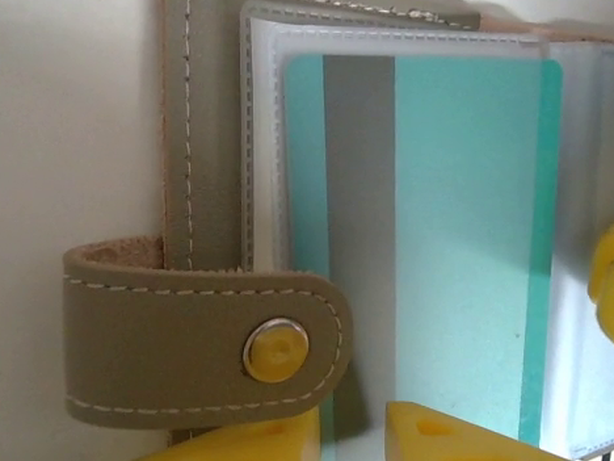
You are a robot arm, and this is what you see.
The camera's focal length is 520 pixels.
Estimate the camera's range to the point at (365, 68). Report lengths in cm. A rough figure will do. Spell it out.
eight centimetres
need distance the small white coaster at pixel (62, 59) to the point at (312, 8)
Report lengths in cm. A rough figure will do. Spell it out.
not in frame
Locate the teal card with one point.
(466, 233)
